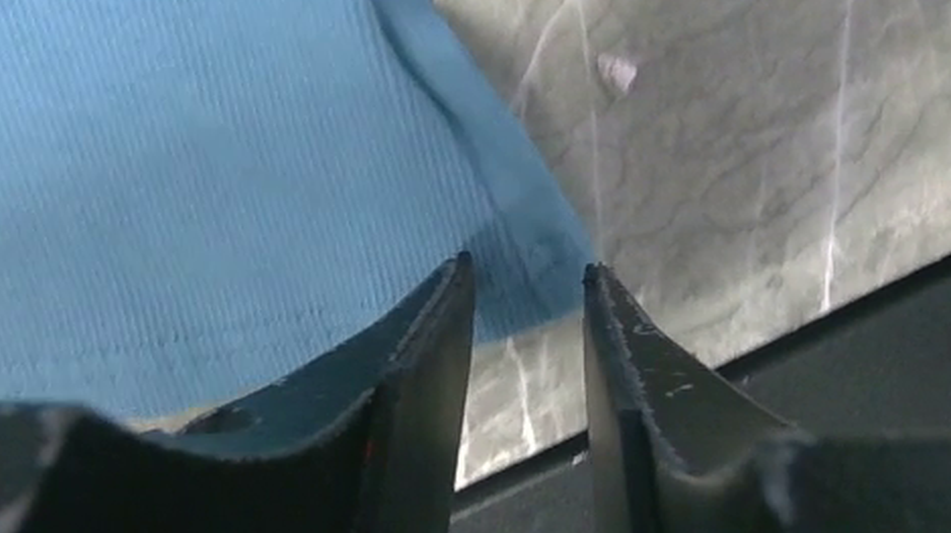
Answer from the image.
How far past the fingertips, in the pointing direction, is the blue cloth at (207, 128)?
0.020 meters.
L/R offset to the blue cloth from the tips?
Left: 0.060 meters.
